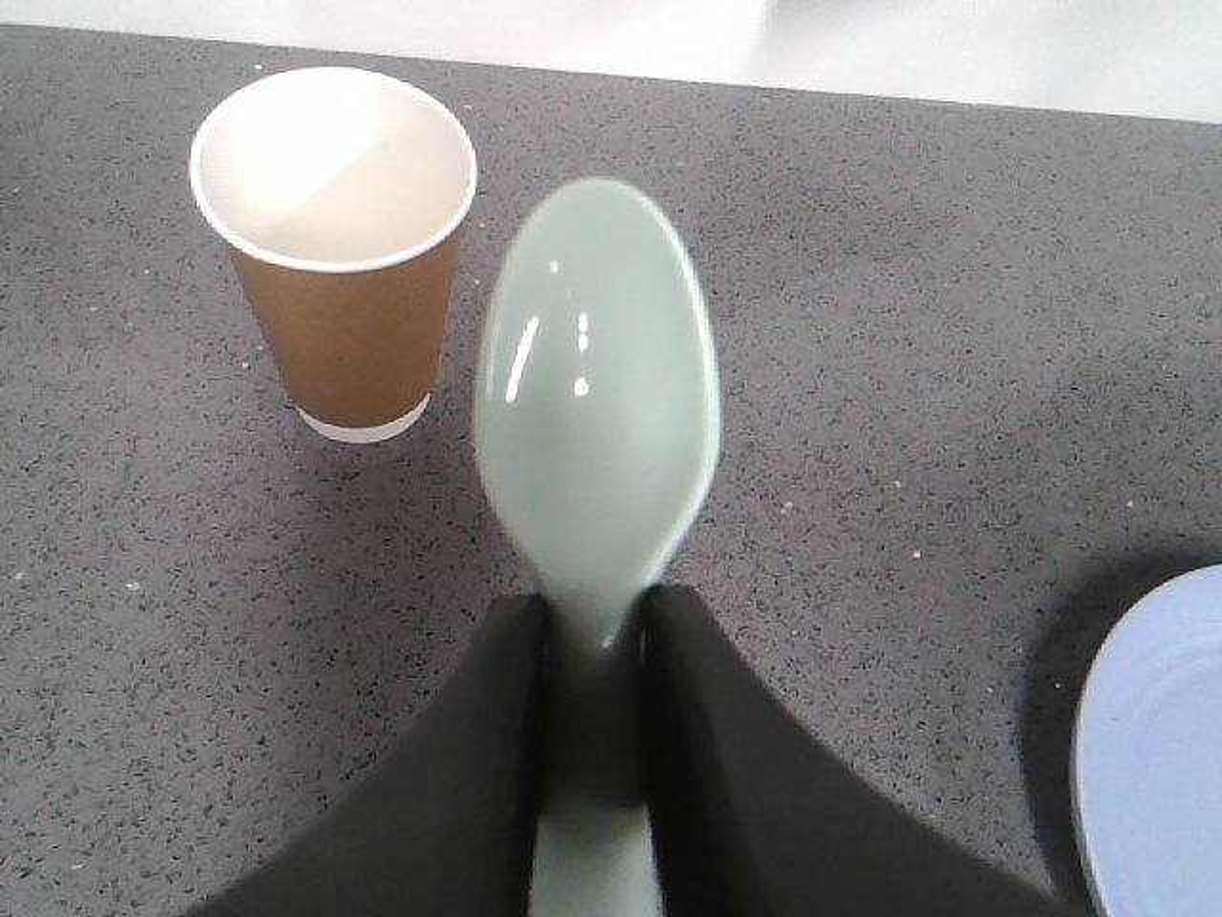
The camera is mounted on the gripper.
Do you know how wide the cup at (x=333, y=172) is? (in centimetres) No need to be exact. Write numbers in words.
Eight centimetres

For this image, determine the depth of the plate at (x=1148, y=730). (in centimetres) No need to be exact. Write numbers in words.
Thirty-seven centimetres

What is the depth value of the cup at (x=333, y=172)? (in centimetres) No need to be exact. Write numbers in words.
Thirty-four centimetres

Let me know the length of the cup at (x=333, y=172). (in centimetres) No need to be exact. Write numbers in words.
Thirteen centimetres

How far away does the spoon at (x=596, y=377) sit from the point where this was shot? (in centimetres) No need to be exact. Write numbers in words.
Twelve centimetres

